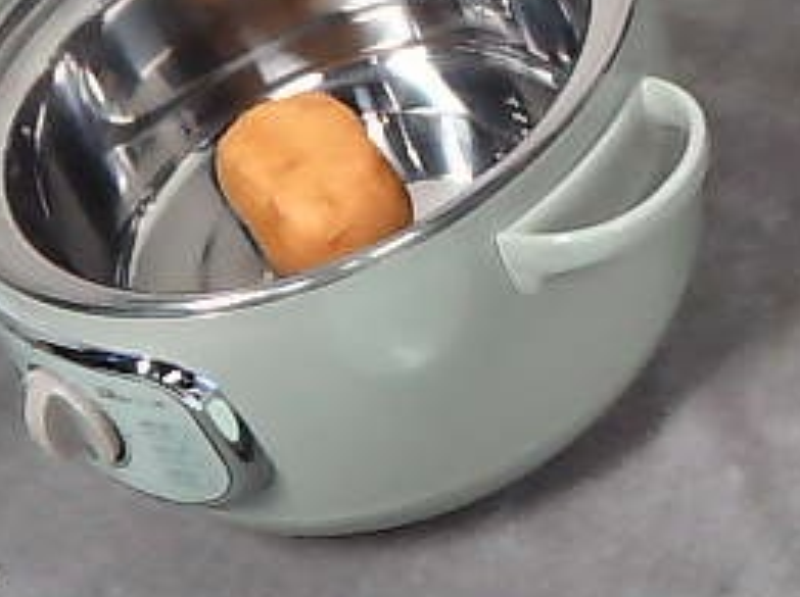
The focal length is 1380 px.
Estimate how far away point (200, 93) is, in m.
0.540
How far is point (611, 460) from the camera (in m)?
0.479
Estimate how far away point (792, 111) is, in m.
0.553
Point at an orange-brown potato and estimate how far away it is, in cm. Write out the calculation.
Location: (308, 182)
Edges: (243, 223), (368, 141)
Apparent size = sqrt((368 - 243)^2 + (223 - 141)^2) = 149 px
Physical size: about 5.3 cm
Distance = focal length * physical size / apparent size = 1380 * 5.3 / 149 = 49.1 cm
